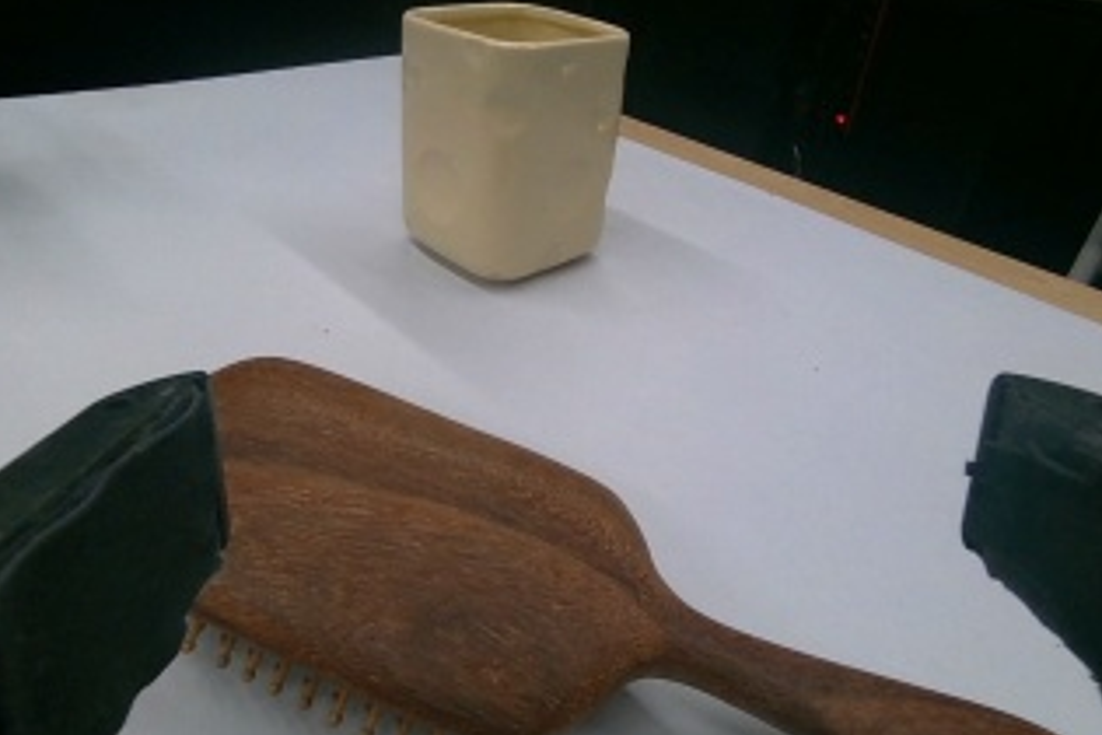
If a depth image from this camera shows near things brighter, would the brush located at column 439, row 575 appear darker than the cup located at column 516, row 68? Answer in JSON.
Answer: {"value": "no"}
If the gripper traveled in a straight line from the camera to each object, which trip would be shorter, the brush located at column 439, row 575 or the cup located at column 516, row 68? Answer in JSON.
Answer: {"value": "the brush"}
